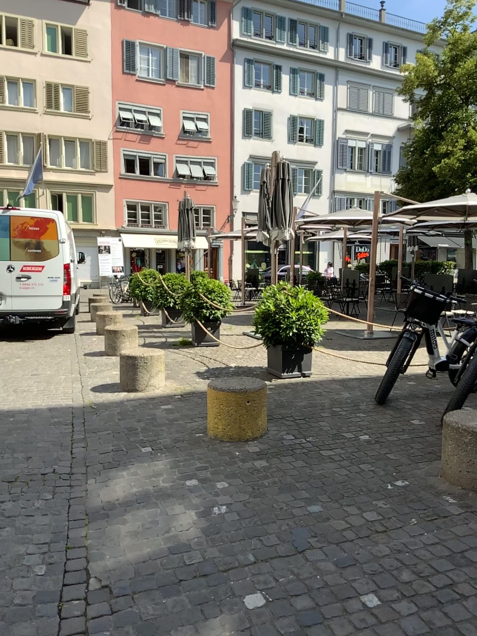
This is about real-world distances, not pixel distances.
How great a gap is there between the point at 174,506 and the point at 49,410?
7.56 feet

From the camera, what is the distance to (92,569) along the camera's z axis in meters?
2.46

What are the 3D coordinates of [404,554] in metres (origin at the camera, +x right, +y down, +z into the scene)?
(0.80, 1.15, 2.57)

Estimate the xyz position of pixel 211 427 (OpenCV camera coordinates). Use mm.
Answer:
(-228, 896, 4270)

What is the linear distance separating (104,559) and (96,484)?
0.86 m

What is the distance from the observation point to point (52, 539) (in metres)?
2.71

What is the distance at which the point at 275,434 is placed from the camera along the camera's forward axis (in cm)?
428

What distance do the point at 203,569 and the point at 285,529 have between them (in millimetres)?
540

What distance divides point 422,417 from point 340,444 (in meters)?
1.09

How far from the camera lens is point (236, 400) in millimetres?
4207

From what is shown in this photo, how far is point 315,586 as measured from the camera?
2.32 metres

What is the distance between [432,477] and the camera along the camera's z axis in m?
3.48

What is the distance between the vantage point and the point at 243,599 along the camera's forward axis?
7.38 ft

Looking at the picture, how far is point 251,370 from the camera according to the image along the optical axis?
470 cm

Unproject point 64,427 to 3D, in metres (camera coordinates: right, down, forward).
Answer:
(-1.47, 0.94, 4.46)

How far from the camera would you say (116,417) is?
187 inches
